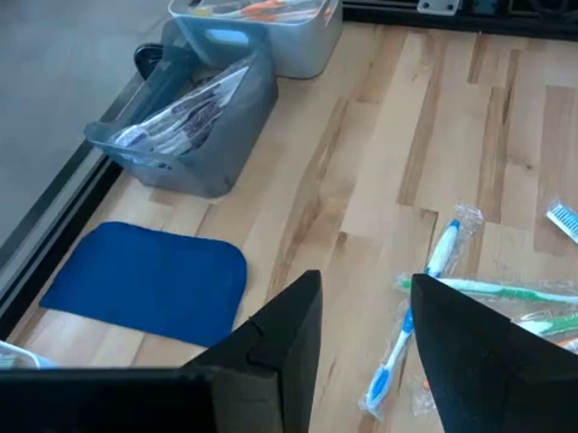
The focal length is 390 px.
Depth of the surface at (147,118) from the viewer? 477 mm or so.
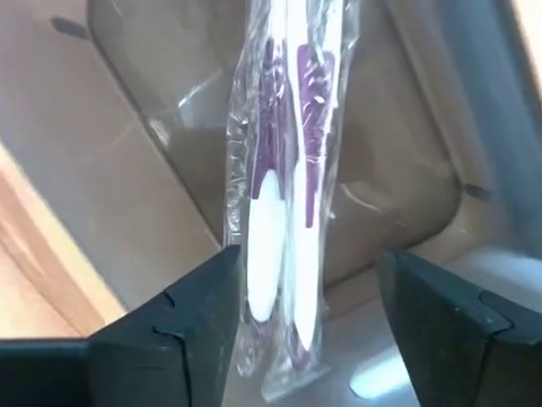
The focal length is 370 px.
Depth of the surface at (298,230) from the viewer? 134 mm or so.
